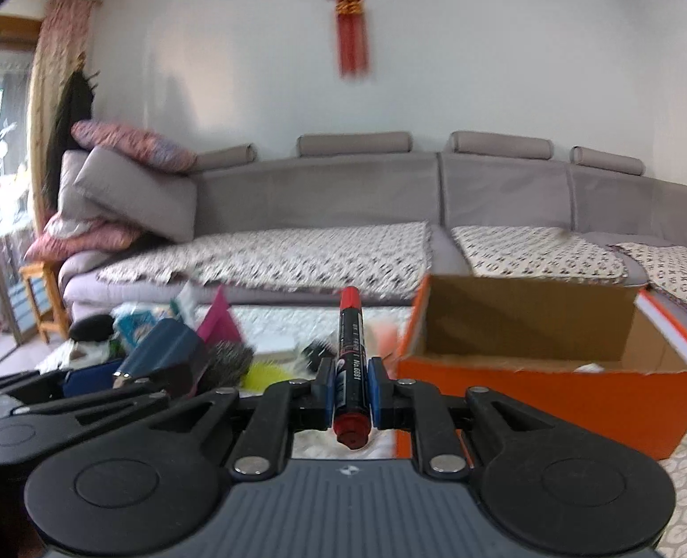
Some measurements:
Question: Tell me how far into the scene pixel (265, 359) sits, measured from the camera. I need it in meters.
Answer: 0.332m

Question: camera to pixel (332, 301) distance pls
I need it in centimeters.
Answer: 75.3cm

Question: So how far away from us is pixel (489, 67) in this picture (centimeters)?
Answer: 107.6cm

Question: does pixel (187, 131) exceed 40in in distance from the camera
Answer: yep

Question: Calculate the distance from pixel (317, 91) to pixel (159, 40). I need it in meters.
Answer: 0.946m

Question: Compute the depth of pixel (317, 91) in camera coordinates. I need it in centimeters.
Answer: 122.2cm

